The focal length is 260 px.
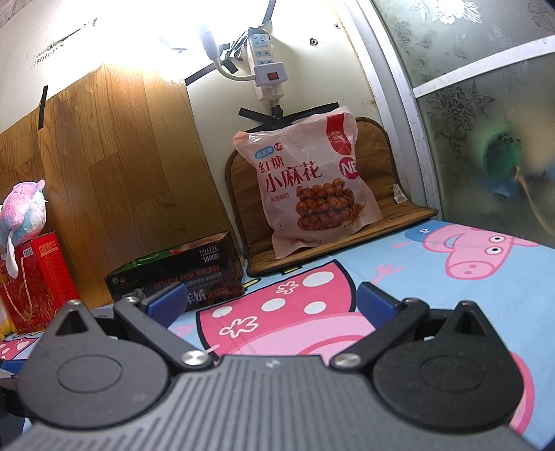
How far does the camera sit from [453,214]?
46.5 cm

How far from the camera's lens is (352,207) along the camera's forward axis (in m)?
0.43

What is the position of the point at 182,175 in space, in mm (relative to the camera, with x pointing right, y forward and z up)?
(-174, 476, 95)

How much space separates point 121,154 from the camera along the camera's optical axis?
1.478 ft

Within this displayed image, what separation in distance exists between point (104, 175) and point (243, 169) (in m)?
0.30

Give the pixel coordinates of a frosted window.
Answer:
(486, 121)

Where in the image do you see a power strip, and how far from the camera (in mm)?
[267, 58], 447 mm

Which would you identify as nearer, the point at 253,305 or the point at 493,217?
the point at 253,305

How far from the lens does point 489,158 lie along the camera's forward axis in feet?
1.07

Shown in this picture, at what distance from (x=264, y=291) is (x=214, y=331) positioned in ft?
0.30

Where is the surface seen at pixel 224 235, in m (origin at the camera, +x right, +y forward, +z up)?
(-0.068, 0.366, -0.017)

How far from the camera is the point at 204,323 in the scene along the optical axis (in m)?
0.28

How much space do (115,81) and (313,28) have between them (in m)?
0.47

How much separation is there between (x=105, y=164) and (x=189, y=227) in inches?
9.07

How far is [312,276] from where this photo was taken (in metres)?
0.33

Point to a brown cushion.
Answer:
(385,205)

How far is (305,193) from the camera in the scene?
418mm

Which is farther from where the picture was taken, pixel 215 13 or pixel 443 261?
pixel 215 13

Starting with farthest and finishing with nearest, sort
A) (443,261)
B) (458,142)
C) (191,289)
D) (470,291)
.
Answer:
(458,142) > (191,289) > (443,261) > (470,291)

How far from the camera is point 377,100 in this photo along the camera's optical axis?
517 mm
